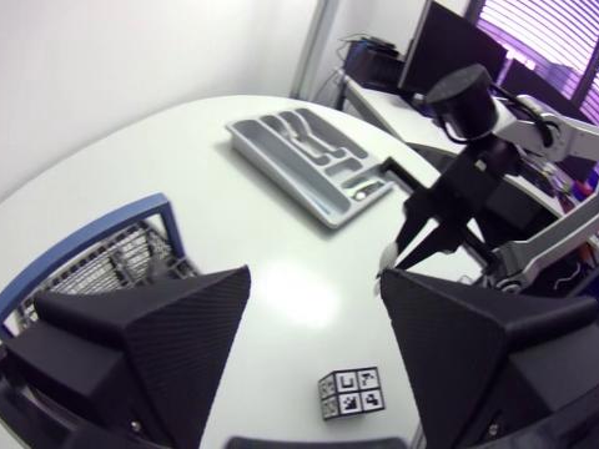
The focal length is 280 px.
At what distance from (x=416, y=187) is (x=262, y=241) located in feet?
0.985

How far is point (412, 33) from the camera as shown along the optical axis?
1.652 meters

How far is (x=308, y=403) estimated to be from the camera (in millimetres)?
321

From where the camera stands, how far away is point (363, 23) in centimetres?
162.6

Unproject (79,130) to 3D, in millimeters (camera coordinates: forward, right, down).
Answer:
(510, -546, -215)

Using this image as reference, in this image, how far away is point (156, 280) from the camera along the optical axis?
260 mm

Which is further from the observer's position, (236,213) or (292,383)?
(236,213)

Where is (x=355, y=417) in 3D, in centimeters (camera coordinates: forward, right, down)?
(31.5, 7.0, 26.5)

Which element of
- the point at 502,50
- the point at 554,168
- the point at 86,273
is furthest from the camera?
the point at 554,168

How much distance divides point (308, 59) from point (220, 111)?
37.2cm

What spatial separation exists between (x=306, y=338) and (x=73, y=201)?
506 mm

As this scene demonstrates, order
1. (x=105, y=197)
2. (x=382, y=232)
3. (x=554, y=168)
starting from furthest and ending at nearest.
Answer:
(x=554, y=168) > (x=382, y=232) > (x=105, y=197)

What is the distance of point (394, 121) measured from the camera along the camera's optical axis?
3.468 feet

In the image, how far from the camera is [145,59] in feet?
1.857

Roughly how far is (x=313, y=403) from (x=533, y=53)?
256.1 centimetres

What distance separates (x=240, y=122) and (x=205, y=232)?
1.023 ft

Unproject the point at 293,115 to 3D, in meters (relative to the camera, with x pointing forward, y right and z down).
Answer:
(0.743, -0.018, -0.302)

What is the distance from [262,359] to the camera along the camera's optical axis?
0.352 meters

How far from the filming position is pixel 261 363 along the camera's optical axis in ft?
1.139

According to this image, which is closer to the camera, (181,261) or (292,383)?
(181,261)

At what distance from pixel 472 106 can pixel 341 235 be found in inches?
14.53

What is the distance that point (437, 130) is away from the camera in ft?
3.716

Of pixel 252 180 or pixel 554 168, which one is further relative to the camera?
pixel 554 168
